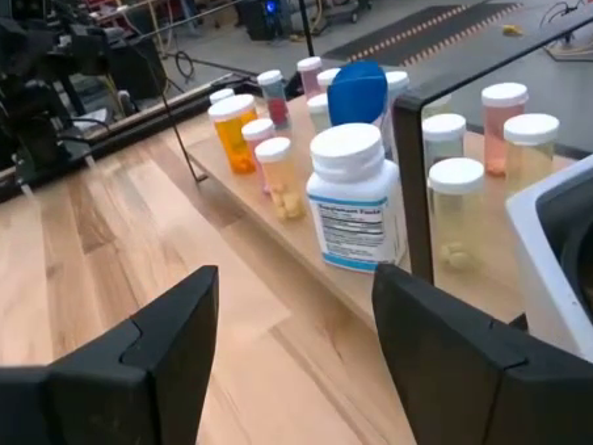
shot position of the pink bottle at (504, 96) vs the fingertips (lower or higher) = Higher.
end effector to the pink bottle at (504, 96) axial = 18.7 cm.
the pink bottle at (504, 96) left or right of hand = Right.
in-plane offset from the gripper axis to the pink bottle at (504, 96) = 15.0 cm to the right, 2.9 cm up.
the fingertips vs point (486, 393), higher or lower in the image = Higher.
